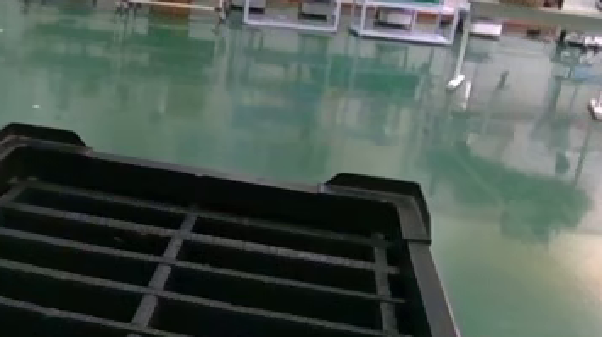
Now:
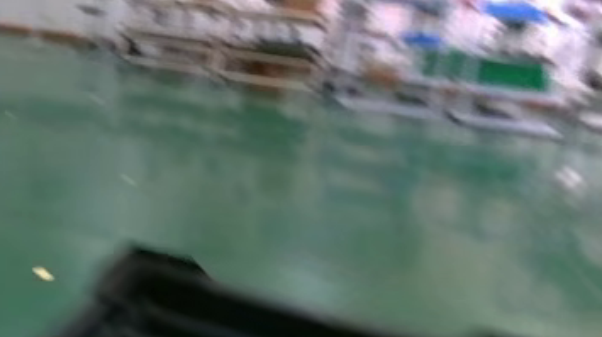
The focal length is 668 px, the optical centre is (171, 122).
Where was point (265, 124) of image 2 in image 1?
[174, 47]
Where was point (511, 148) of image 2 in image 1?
[407, 58]
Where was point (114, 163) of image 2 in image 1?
[23, 93]
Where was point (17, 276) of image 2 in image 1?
out of view
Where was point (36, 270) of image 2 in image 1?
out of view
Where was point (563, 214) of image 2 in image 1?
[454, 115]
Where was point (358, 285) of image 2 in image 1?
hidden
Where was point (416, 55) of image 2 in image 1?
out of view
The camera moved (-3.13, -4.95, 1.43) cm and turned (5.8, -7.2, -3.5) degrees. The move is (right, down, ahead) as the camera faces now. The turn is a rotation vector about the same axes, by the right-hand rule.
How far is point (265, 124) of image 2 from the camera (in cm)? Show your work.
Same point in image 1: (174, 47)
Lens distortion: small
Without the rotation = (174, 47) rotated by (-5.8, 7.2, 3.5) degrees = (261, 118)
Parallax in y = 118 − 124 = -6 px, too small to triangulate
Depth by eye ≈ 498.9 cm
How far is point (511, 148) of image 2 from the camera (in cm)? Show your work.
Same point in image 1: (407, 58)
Lens distortion: small
Without the rotation = (407, 58) rotated by (-5.8, 7.2, 3.5) degrees = (507, 142)
Parallax in y = 142 − 148 = -6 px, too small to triangulate
Depth by eye ≈ 519.4 cm
